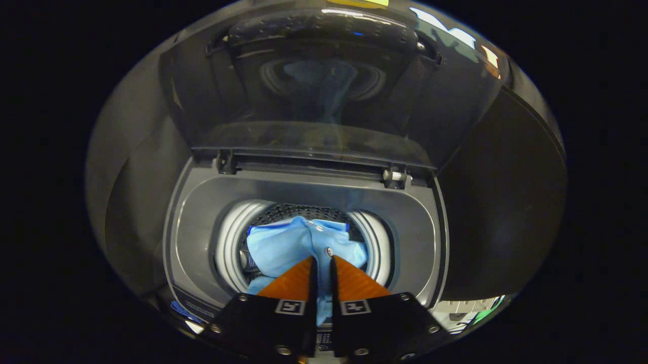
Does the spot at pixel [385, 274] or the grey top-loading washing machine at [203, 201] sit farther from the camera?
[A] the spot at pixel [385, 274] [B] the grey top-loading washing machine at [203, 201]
[A]
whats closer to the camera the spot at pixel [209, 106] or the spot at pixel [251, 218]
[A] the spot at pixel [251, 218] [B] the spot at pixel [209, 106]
[B]
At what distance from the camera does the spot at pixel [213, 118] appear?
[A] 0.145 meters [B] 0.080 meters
[A]
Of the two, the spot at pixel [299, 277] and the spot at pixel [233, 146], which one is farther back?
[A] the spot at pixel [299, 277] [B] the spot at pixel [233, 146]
[B]
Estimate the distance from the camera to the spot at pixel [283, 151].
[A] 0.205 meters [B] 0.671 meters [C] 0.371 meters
[A]
